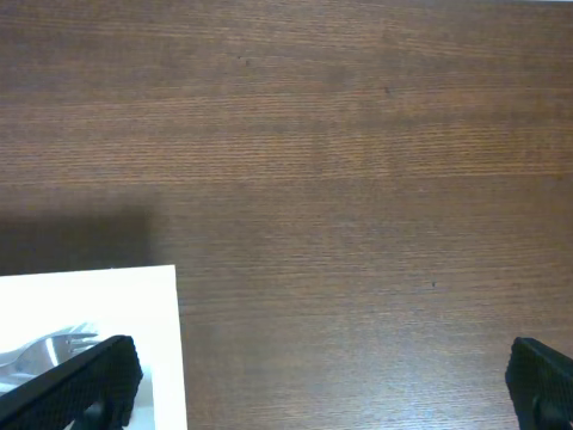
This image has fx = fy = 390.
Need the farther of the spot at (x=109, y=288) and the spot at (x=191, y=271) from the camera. spot at (x=191, y=271)
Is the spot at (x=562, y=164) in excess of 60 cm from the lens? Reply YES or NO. NO
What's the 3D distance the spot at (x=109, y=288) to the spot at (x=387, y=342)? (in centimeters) 19.8
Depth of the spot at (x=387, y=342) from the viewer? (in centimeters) 29.3
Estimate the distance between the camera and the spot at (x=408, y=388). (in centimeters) 29.0
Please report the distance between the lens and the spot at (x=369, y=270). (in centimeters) 29.6
